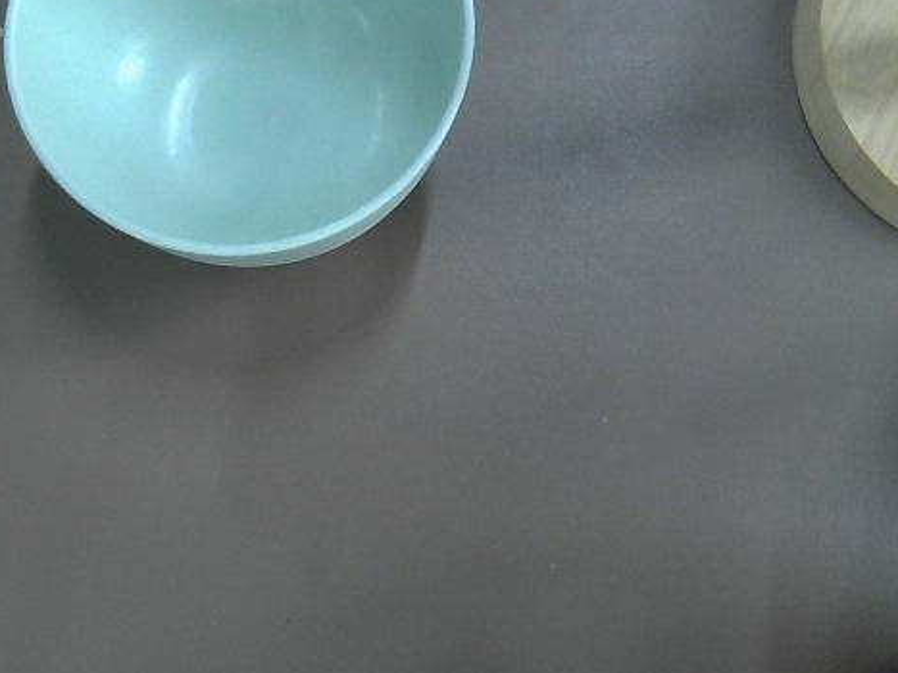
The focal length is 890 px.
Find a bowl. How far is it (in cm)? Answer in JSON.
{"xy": [245, 129], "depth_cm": 30.5}
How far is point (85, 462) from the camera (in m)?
0.30
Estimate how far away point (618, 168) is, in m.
0.30
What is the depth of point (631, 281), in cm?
30.0
